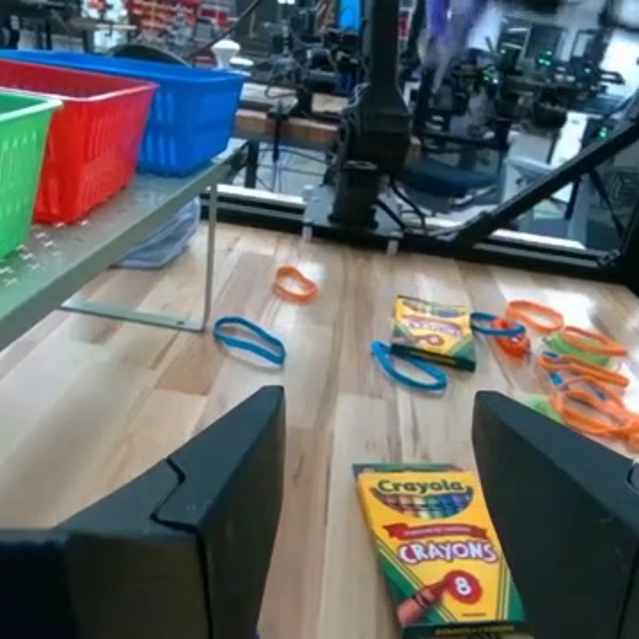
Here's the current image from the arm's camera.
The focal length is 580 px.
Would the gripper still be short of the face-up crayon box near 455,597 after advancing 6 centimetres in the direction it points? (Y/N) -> Y
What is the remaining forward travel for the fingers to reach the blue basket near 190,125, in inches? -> Roughly 11.3 inches ahead of the tips.
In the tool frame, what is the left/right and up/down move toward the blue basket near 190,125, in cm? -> In the gripper's frame, pointing the fingers straight at the blue basket near 190,125 calls for a shift of 10.0 centimetres to the left and 5.0 centimetres up.
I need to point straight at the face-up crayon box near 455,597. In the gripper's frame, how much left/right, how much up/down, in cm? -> Move 5.0 centimetres to the right and 16.5 centimetres down.
